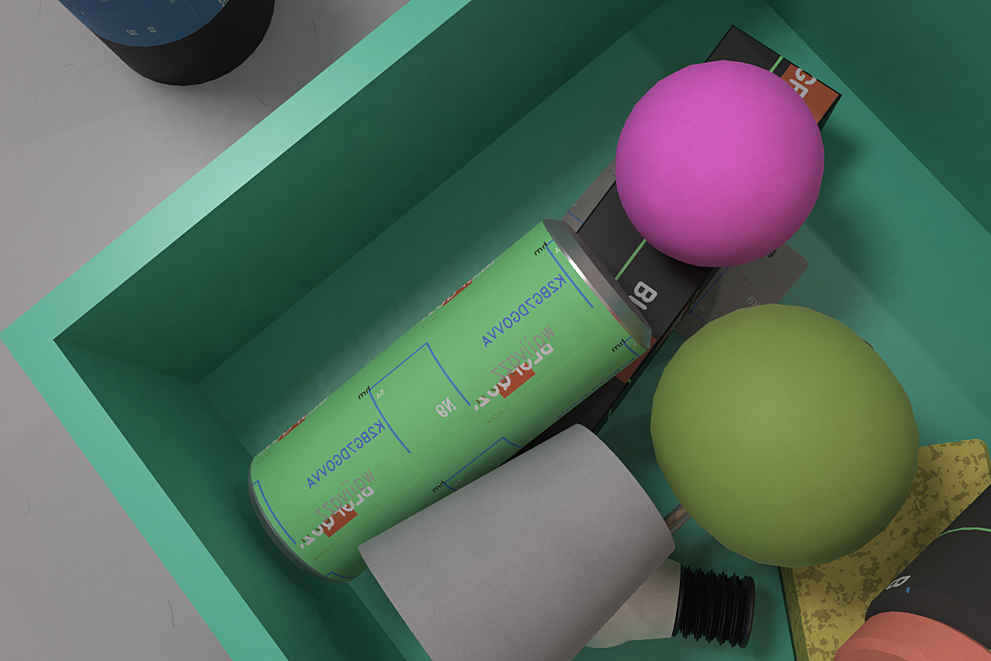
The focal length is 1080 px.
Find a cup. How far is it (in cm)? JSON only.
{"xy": [523, 555], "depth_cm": 30.6}
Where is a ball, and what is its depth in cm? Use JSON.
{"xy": [719, 164], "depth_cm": 32.1}
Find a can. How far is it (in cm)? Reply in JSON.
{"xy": [447, 400], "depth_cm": 32.7}
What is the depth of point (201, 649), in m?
0.420
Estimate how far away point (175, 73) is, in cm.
44.6
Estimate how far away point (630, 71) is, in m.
0.438
